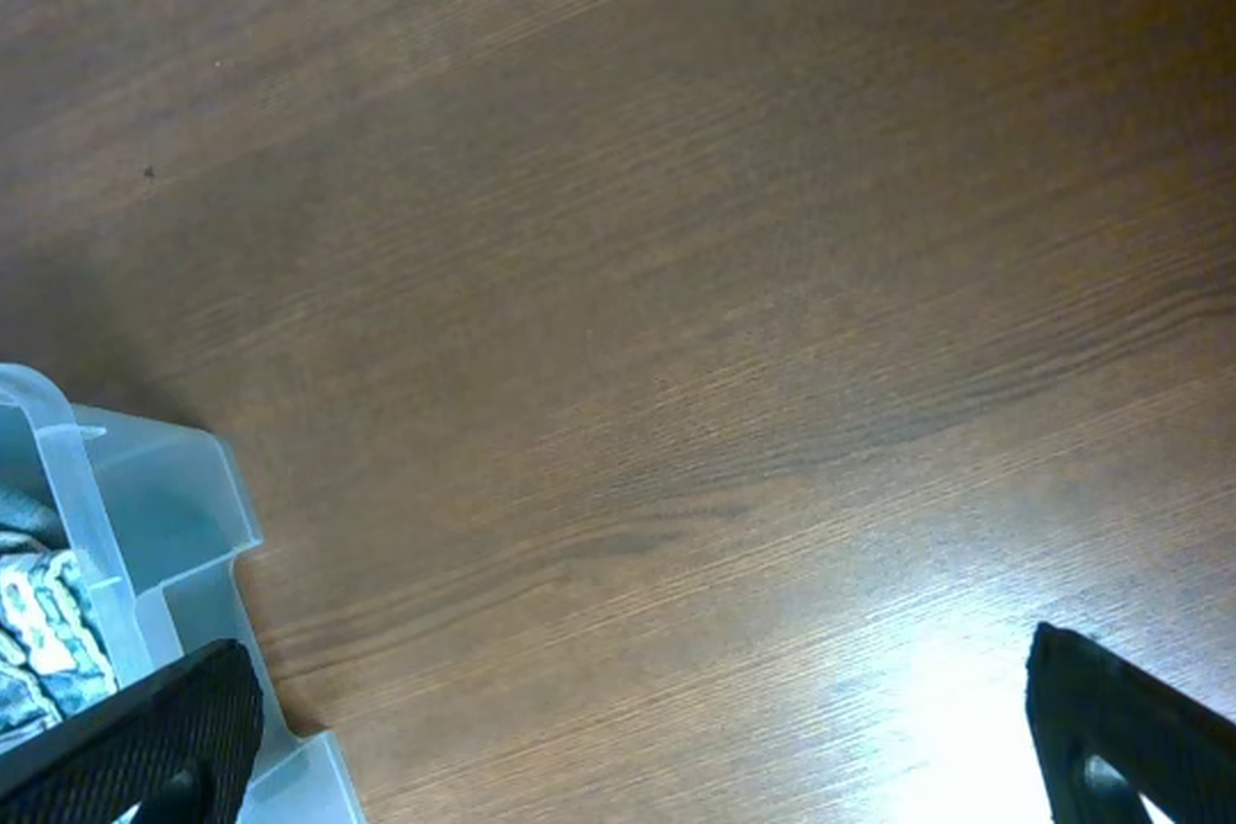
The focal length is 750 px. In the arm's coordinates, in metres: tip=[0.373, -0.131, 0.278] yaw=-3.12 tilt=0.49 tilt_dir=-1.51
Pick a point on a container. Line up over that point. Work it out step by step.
Container: at (138, 477)
Where the gripper would land: (627, 514)
Gap right in the picture ≈ -0.193 m
Gap up in the picture ≈ 0.020 m
Picture right, in the arm's axes = (cos(yaw), sin(yaw)) = (cos(-3.12), sin(-3.12)) = (-1.000, -0.022)
Picture up, in the arm's axes = (-sin(yaw), cos(yaw)) = (0.022, -1.000)
Move = gap right · picture right + gap up · picture up = -0.193 · (-1.000, -0.022) + 0.020 · (0.022, -1.000) = (0.193, -0.016) m
New position = tip + move = (0.373, -0.131) + (0.193, -0.016) = (0.566, -0.147) m
Length of the move = √(0.193² + (-0.016)²) = 0.194 m
Lined up already (within 0.02 m)? 0.194 ≥ 0.02, so no
